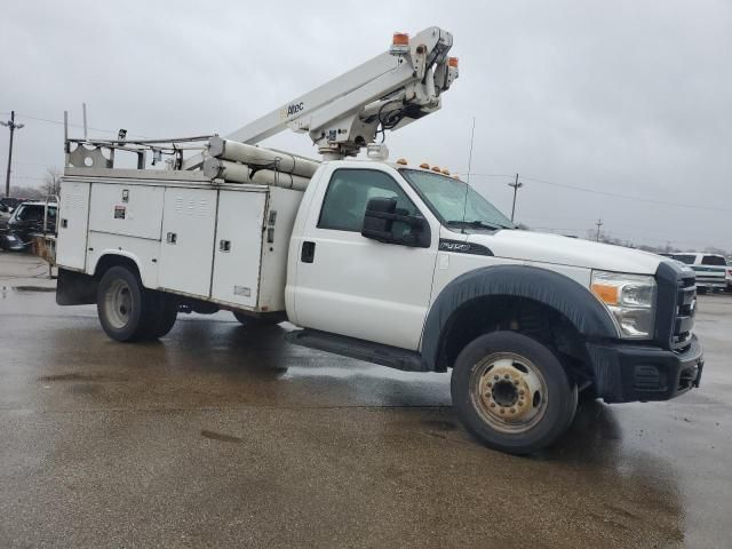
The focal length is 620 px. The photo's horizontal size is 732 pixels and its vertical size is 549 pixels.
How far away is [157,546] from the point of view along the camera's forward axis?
119 inches

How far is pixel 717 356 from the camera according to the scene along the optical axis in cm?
981

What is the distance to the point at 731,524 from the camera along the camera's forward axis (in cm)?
368

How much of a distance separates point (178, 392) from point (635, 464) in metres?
3.86

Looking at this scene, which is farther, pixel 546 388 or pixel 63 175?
pixel 63 175

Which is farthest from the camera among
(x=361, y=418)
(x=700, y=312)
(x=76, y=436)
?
(x=700, y=312)

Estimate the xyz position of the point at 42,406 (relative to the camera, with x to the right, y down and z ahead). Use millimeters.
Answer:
(-2582, 1056, 4969)

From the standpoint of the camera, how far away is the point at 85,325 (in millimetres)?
8719

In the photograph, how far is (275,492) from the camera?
3.69m

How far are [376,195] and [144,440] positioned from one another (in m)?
2.77

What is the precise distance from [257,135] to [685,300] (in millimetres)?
5321

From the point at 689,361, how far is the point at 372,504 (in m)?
2.49

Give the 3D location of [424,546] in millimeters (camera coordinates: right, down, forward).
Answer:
(301, 1388, 3178)

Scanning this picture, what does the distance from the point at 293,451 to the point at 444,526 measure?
4.43ft

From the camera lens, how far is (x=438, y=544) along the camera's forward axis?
3201mm

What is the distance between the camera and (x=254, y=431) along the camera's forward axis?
186 inches

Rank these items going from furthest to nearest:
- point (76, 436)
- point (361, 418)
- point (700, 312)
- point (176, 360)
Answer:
1. point (700, 312)
2. point (176, 360)
3. point (361, 418)
4. point (76, 436)

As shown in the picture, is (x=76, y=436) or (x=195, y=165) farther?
(x=195, y=165)

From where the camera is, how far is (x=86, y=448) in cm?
416

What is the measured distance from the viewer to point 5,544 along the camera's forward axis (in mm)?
2936

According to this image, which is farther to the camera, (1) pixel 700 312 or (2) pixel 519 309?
(1) pixel 700 312

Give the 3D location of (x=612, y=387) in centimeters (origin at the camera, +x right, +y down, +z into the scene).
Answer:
(168, 77, 425)

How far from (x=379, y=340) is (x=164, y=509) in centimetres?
249
